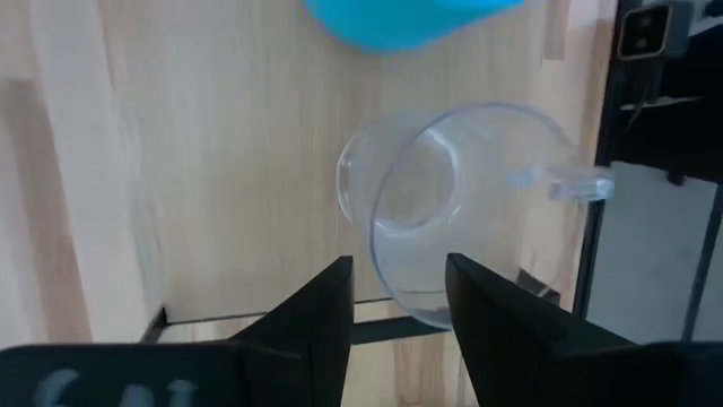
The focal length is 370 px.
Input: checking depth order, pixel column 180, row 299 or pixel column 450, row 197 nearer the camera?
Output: pixel column 180, row 299
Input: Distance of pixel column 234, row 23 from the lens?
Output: 15.4 cm
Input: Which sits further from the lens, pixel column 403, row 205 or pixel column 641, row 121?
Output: pixel column 641, row 121
